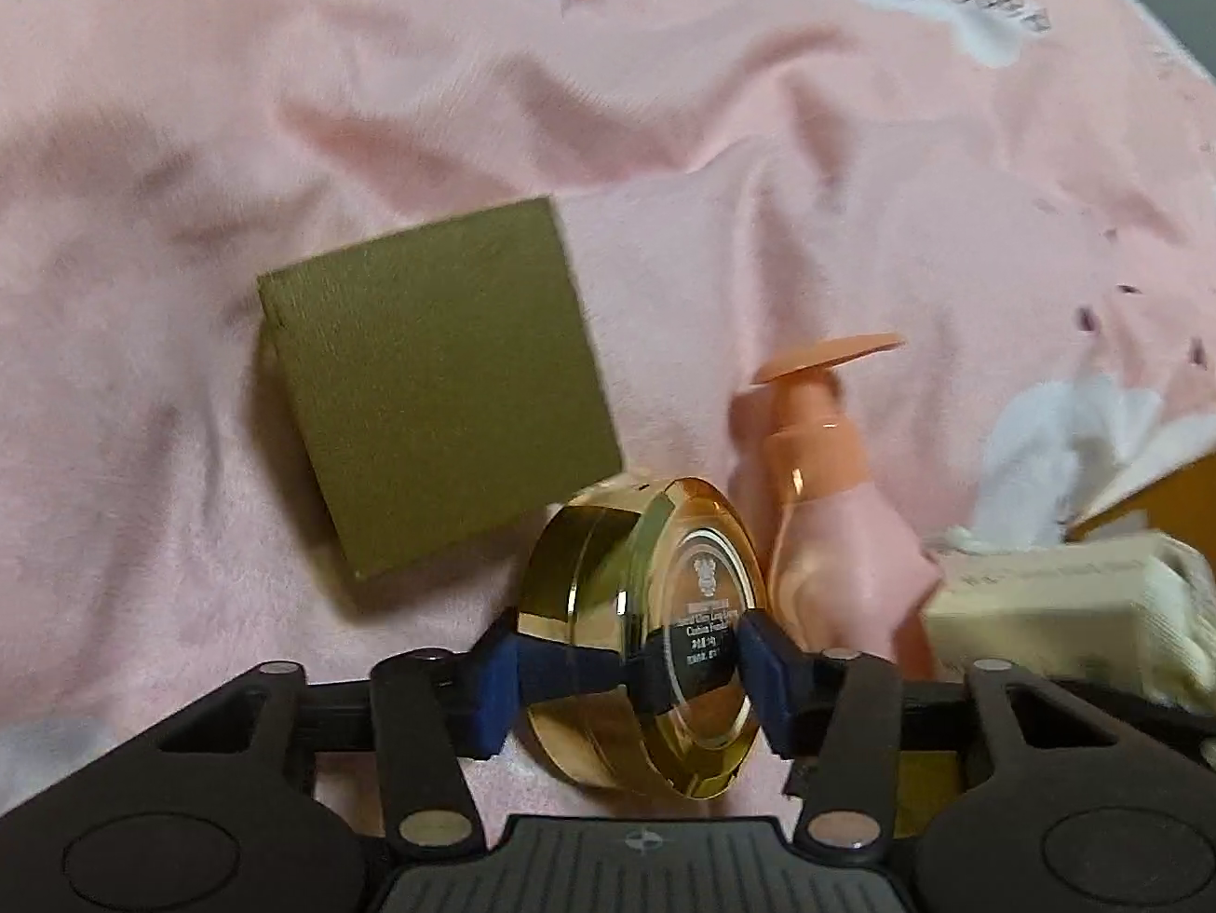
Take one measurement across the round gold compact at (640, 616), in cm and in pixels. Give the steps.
Physical span ≈ 6.2 cm
Edges: (629, 789), (650, 480)
Apparent span = √((650 − 629)² + (789 − 480)²) = 310 px
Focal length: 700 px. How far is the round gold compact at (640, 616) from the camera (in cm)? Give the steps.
Depth = focal length × physical span ÷ apparent span = 700 × 6.2 ÷ 310 = 14.0 cm
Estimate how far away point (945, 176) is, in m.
0.220
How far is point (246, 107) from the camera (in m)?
0.130
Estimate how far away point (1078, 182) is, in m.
0.335
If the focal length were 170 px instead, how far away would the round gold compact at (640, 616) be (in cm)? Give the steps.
Depth = focal length × physical span ÷ apparent span = 170 × 6.2 ÷ 310 = 3.4 cm
